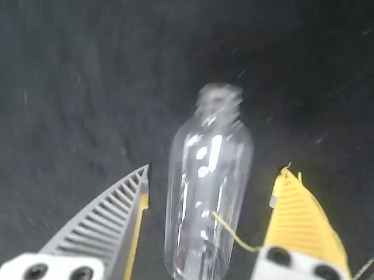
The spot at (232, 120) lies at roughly 14.4cm from the camera.
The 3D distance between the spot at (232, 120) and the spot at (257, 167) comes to 3.6cm.
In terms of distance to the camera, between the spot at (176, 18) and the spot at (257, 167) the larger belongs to the spot at (257, 167).
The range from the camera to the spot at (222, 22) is 13.3cm.
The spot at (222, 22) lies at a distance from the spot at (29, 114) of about 12.8cm.
